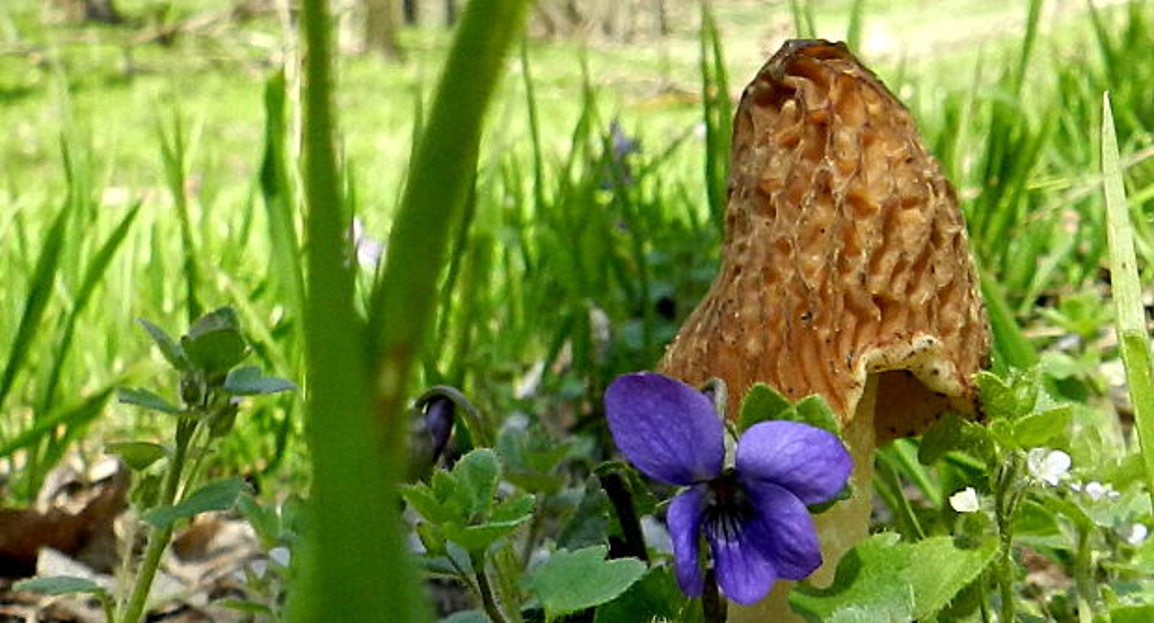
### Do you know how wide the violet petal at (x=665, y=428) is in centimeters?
approx. 0.9 centimeters

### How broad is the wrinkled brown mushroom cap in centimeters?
approx. 2.9 centimeters

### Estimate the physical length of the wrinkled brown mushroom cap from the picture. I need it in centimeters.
approx. 4.1 centimeters

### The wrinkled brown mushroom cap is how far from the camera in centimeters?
approx. 20.4 centimeters

